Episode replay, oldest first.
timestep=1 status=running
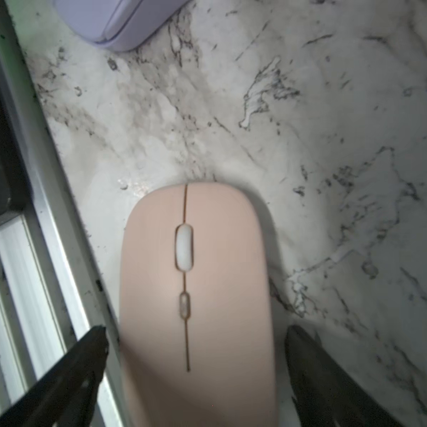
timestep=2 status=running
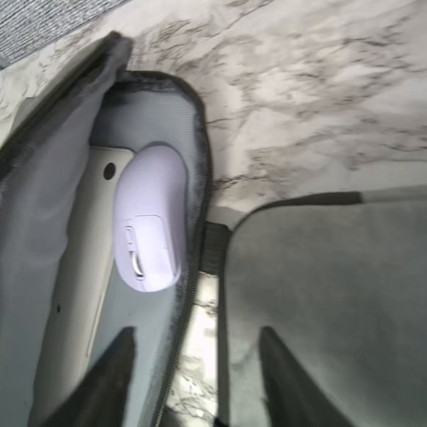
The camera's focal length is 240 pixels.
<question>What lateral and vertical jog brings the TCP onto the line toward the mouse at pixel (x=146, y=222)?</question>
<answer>left by 3.7cm; up by 0.9cm</answer>
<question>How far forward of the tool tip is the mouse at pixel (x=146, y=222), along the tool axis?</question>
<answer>around 7.9cm</answer>
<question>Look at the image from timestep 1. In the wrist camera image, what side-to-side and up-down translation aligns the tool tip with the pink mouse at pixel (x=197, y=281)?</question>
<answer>left by 0.2cm; up by 2.6cm</answer>
